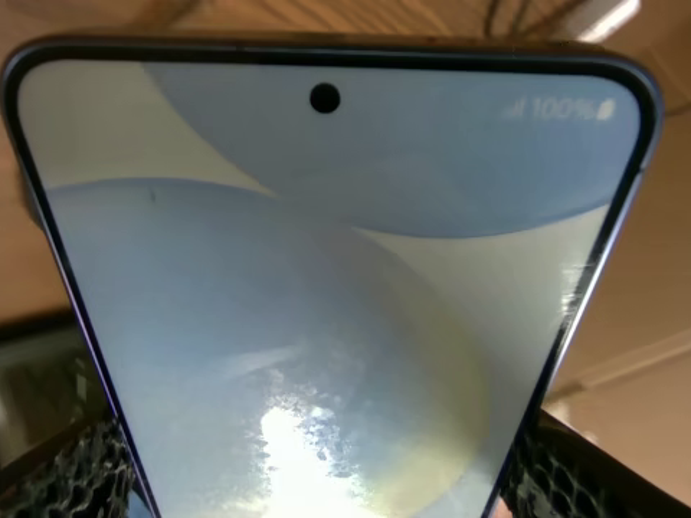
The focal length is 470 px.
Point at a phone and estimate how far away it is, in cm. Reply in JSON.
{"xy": [333, 203], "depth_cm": 6.3}
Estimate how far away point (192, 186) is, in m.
0.063
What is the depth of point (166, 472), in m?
0.095
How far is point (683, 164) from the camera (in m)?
0.735
